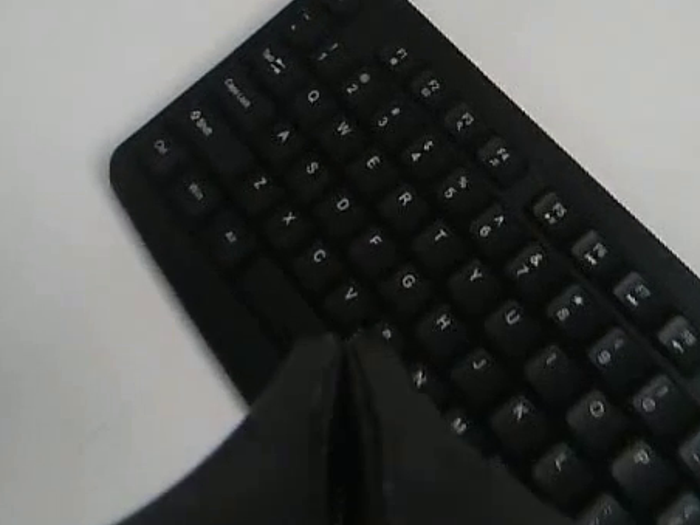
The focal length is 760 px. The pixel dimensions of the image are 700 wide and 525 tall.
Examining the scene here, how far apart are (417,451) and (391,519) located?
0.015m

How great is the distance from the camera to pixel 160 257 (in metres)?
0.299

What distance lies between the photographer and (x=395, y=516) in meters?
0.068

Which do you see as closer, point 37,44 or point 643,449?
point 643,449

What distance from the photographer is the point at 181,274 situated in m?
0.295

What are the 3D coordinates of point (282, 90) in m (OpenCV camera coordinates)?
(-0.027, -0.068, 0.298)

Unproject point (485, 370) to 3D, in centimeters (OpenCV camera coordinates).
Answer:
(4.5, 3.6, 26.0)

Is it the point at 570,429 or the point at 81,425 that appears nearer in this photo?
the point at 570,429

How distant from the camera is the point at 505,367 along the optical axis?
259 millimetres

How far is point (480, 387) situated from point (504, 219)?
0.059 metres

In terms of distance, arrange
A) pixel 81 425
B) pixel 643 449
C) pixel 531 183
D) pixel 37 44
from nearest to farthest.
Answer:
1. pixel 643 449
2. pixel 531 183
3. pixel 81 425
4. pixel 37 44

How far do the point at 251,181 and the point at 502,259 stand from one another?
99 millimetres

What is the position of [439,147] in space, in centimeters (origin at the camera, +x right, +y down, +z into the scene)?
(3.3, -4.3, 28.1)

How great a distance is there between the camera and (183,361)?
29.6cm

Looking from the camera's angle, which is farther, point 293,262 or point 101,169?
point 101,169

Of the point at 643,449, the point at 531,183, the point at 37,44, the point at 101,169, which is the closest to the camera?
the point at 643,449

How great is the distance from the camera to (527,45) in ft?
1.018

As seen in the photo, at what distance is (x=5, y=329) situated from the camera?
31.1 centimetres

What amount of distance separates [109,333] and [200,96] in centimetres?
10.1

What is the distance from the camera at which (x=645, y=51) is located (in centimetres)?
30.5

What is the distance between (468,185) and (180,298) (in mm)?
120

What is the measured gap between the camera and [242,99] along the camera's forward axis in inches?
11.82
